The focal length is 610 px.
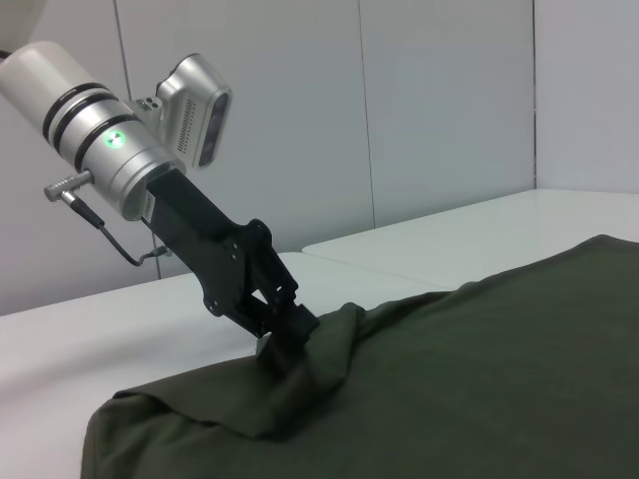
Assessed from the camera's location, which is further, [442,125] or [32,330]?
[442,125]

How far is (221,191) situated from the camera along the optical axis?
0.933 meters

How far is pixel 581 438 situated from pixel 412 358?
153mm

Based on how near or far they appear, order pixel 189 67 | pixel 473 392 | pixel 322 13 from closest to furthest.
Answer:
pixel 473 392 → pixel 189 67 → pixel 322 13

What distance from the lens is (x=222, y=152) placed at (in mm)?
924

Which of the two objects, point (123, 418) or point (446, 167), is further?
point (446, 167)

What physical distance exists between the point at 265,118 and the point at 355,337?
0.508 m

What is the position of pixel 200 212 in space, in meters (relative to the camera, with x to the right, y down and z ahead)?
(-0.089, -0.020, 0.458)

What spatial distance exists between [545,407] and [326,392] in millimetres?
147

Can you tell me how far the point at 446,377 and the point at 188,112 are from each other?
304 mm

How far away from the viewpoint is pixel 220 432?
1.325 feet

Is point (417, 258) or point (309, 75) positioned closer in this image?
point (417, 258)

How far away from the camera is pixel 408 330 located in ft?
1.796

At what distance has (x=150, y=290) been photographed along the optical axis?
0.800 meters

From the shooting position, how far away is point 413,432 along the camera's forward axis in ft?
1.248

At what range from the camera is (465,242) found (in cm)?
88.6

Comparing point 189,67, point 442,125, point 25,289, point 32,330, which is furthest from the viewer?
point 442,125

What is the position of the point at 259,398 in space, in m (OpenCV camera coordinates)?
(-0.044, 0.115, 0.444)

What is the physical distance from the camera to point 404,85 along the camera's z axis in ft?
3.518

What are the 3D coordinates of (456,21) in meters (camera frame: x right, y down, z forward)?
(0.245, -0.389, 1.105)

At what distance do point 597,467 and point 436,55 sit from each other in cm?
89.1

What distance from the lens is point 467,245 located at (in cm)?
86.4

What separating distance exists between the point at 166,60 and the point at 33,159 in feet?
0.731
